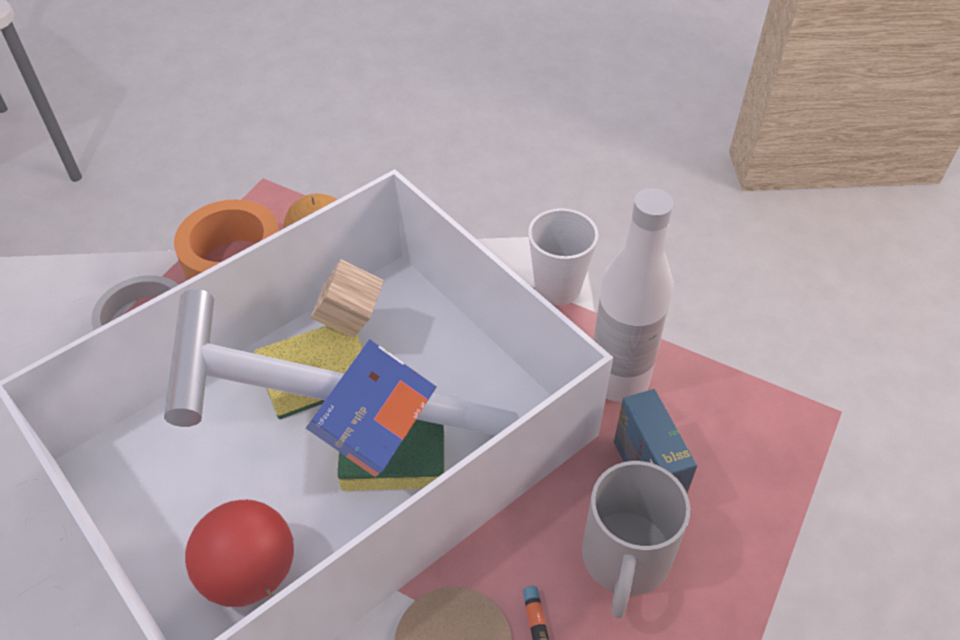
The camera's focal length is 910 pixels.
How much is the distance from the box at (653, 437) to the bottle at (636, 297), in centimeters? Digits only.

11.6

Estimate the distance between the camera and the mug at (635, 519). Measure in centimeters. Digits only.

78.0

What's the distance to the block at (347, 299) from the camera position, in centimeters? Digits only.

82.3

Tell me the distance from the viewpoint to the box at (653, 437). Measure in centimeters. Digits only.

75.1

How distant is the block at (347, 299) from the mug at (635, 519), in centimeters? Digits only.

31.9

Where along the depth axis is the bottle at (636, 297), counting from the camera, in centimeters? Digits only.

75.0

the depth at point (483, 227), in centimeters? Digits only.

212.6

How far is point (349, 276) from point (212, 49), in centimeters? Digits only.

199.0

